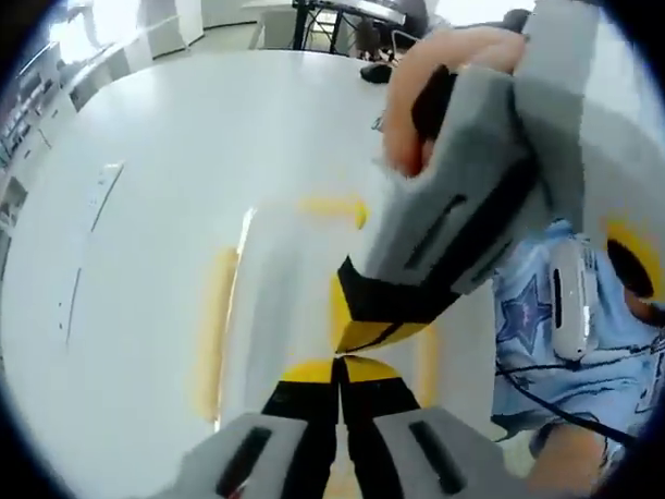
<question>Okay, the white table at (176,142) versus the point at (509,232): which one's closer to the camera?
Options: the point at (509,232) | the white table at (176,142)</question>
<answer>the point at (509,232)</answer>
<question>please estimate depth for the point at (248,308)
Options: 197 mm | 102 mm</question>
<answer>197 mm</answer>
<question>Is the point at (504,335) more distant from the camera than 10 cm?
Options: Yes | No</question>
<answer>Yes</answer>
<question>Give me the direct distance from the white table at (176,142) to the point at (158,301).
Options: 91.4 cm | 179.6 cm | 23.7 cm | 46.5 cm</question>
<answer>23.7 cm</answer>
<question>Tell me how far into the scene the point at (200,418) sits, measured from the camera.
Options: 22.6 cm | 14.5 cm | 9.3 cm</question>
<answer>14.5 cm</answer>
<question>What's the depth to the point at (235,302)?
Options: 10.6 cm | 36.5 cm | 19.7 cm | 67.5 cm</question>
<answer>19.7 cm</answer>
